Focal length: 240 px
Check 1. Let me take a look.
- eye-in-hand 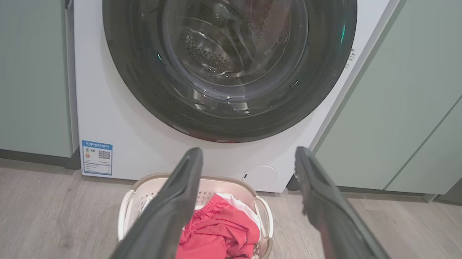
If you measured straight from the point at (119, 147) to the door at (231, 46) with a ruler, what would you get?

around 0.375 metres

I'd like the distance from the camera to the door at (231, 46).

around 0.540 metres

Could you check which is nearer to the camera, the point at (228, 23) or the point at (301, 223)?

the point at (228, 23)

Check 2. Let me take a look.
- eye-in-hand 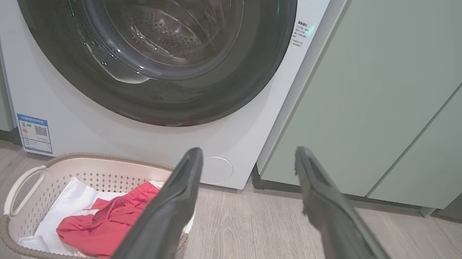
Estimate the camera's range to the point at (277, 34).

around 0.446 metres

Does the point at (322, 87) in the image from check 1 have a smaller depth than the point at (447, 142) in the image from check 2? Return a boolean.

true

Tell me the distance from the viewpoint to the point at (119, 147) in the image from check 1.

around 0.628 metres

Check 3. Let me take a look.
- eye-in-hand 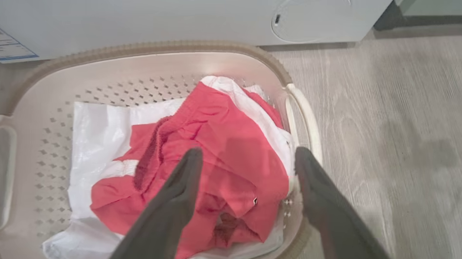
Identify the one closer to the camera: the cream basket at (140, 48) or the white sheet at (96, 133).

the cream basket

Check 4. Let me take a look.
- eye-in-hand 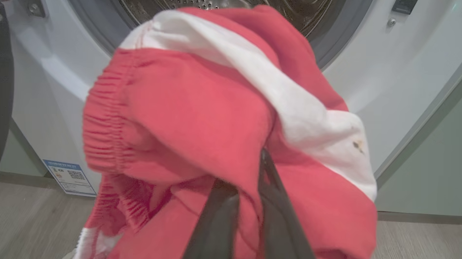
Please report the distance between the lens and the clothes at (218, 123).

around 0.090 metres

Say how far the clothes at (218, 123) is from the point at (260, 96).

around 0.021 metres

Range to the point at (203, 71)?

around 0.101 metres

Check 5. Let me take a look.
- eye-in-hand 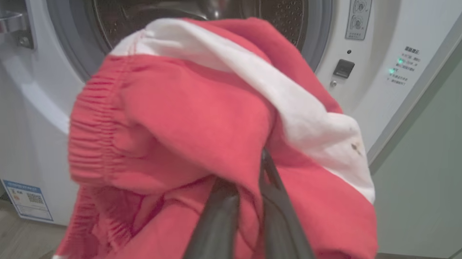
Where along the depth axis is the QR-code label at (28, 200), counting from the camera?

around 0.478 metres

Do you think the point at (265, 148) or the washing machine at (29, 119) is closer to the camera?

the point at (265, 148)

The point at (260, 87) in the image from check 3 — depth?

around 0.268 metres

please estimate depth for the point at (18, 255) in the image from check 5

around 0.484 metres

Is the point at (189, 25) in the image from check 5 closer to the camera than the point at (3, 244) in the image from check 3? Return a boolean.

true

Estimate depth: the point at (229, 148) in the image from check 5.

around 0.086 metres

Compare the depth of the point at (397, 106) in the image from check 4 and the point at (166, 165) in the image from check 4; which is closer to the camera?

the point at (166, 165) in the image from check 4

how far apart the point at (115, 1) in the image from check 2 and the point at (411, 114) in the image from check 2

around 0.765 metres

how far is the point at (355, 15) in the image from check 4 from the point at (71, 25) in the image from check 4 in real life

around 0.325 metres

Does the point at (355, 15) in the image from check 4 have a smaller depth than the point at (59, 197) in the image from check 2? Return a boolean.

true

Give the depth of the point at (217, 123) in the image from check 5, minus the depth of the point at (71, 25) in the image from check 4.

-0.201 metres

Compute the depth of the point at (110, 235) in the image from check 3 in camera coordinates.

around 0.279 metres

